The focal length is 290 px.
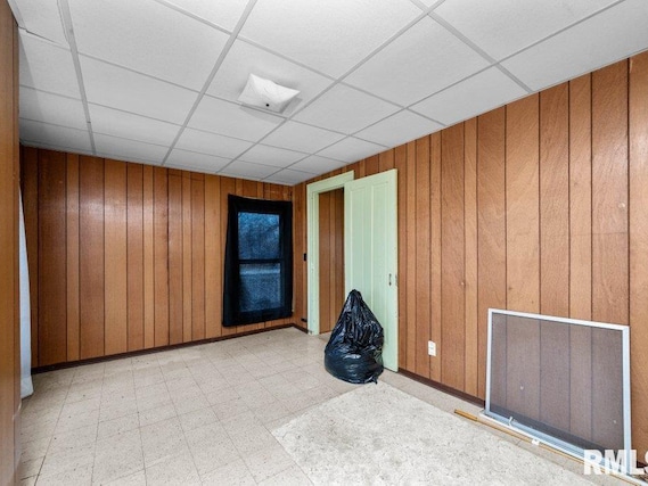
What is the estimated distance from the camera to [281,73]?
6.05 feet

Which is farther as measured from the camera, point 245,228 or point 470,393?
point 245,228

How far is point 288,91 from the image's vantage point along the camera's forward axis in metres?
1.98

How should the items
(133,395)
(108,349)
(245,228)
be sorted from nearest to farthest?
1. (133,395)
2. (108,349)
3. (245,228)

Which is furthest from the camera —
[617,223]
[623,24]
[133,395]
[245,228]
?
[245,228]

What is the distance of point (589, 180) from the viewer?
6.24 feet

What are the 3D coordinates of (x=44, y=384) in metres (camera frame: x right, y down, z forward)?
(-2.82, 1.43, 2.98)

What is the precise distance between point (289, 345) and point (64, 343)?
8.59 ft

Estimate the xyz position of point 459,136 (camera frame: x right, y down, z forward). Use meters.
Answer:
(1.23, -0.97, 2.60)

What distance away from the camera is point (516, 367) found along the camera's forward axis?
2.20 metres

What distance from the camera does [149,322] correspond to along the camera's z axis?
385cm

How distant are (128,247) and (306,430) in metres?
3.14

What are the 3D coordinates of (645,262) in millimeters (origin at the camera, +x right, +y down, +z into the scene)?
(1914, 114, 1697)

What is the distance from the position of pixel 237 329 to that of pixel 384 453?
316 centimetres

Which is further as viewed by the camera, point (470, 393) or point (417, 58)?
point (470, 393)

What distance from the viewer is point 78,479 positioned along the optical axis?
1.75 m

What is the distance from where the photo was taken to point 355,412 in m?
2.40

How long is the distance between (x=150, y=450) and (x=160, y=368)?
1.56 m

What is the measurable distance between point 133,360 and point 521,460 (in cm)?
402

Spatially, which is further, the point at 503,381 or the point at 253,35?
the point at 503,381

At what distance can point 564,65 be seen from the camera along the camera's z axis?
1780 mm

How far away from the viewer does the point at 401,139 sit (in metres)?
2.98

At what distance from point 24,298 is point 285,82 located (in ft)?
10.3
